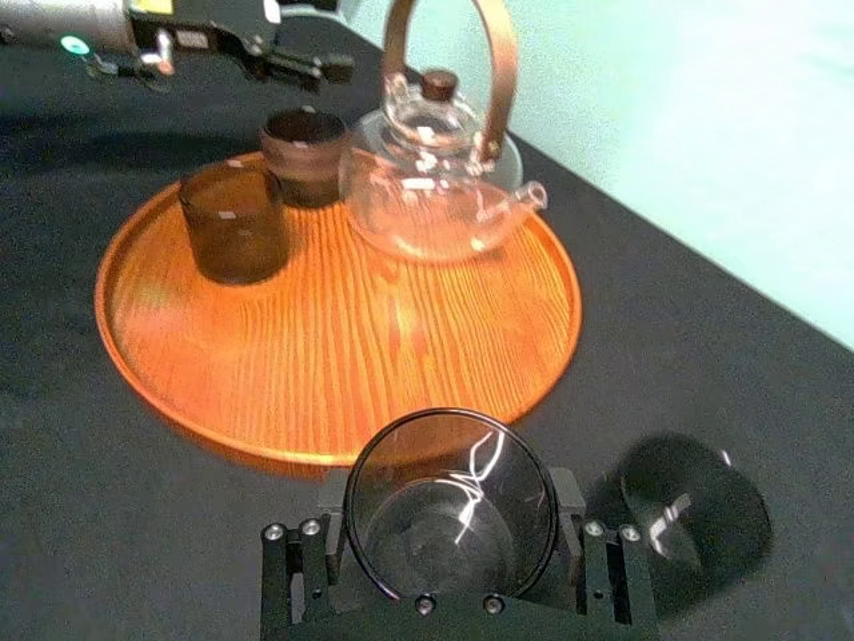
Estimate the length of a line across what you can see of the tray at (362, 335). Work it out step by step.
Real size ≈ 29.6 cm
Opposite edges: (95, 312), (571, 355)
Apparent size = √((571 − 95)² + (355 − 312)²) = 478 px
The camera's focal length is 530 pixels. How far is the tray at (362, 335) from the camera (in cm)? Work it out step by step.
Distance from the camera = focal length × real size / apparent size = 530 × 29.6 / 478 = 32.8 cm
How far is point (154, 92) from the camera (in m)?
0.58
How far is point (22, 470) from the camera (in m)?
0.26
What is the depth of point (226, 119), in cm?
54.9
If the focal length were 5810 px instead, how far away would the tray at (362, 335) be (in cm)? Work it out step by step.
Distance from the camera = focal length × real size / apparent size = 5810 × 29.6 / 478 = 359.8 cm
